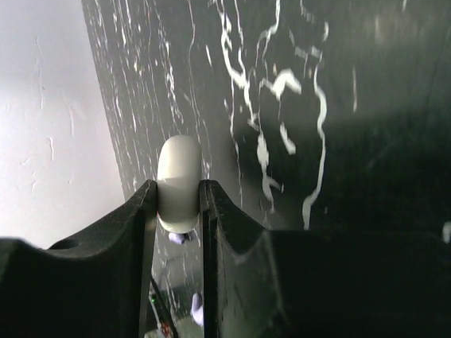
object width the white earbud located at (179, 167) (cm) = 1.8
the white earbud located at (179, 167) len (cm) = 4.5
